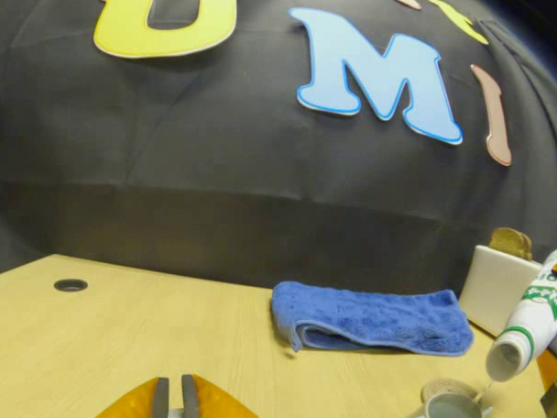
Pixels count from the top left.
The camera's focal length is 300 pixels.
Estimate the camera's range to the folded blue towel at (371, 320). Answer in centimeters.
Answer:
39.4 centimeters from the camera.
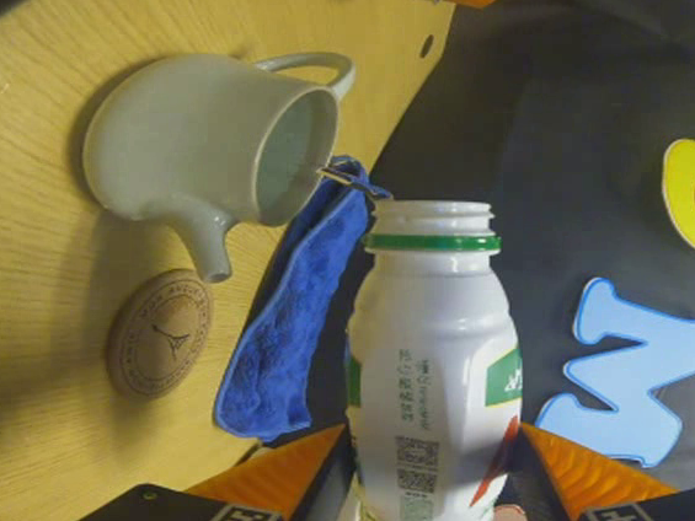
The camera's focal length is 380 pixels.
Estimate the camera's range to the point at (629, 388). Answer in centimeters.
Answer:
43.9 centimeters from the camera.
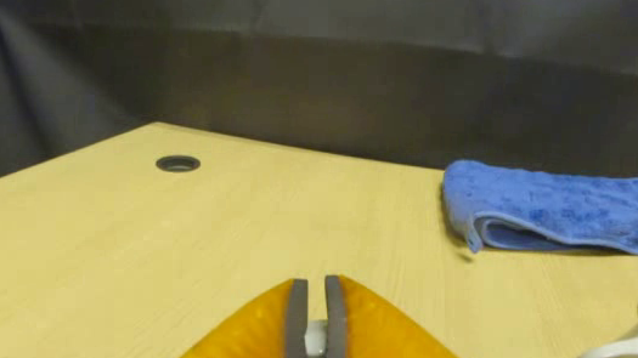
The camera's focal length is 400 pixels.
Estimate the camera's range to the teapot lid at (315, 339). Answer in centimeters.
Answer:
10.8 centimeters from the camera.
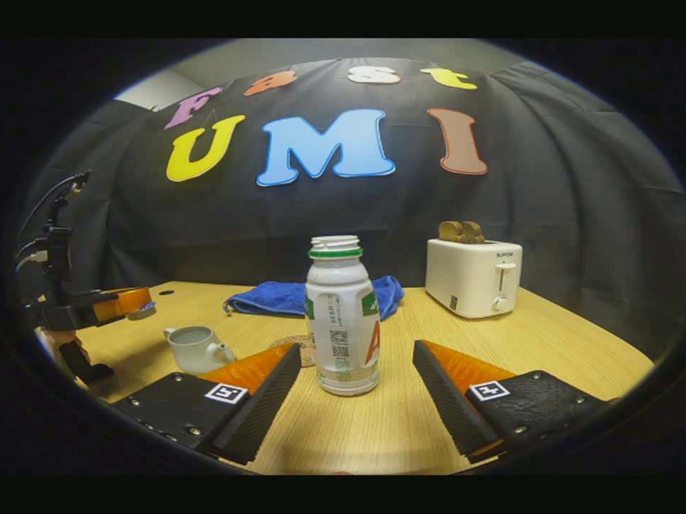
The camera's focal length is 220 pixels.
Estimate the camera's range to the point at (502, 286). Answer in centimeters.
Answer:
30.3 centimeters from the camera.
